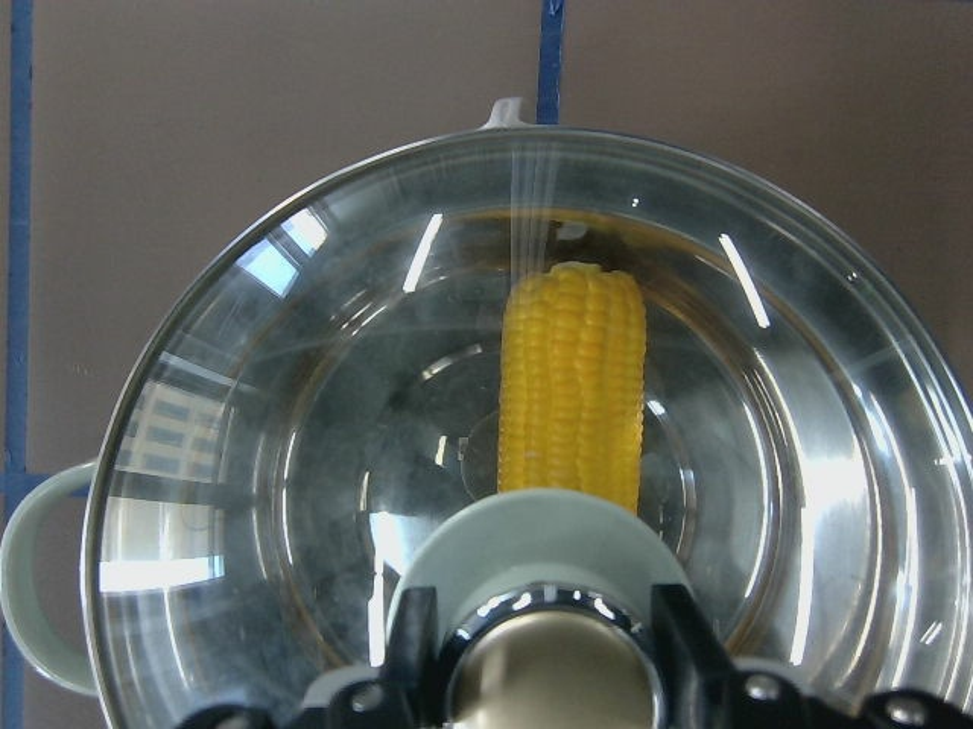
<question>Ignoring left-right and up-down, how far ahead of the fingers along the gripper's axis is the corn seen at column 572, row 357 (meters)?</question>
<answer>0.069 meters</answer>
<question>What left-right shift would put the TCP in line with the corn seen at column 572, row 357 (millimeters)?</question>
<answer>right by 14 millimeters</answer>
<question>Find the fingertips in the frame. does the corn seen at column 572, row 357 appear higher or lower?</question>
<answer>higher</answer>
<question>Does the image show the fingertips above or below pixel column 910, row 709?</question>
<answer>above</answer>
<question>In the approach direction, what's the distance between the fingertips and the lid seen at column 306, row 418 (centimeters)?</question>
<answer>9.1 centimeters</answer>
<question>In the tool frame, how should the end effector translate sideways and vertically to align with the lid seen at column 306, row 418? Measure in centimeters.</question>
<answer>left by 7.7 centimeters, up by 3.1 centimeters</answer>
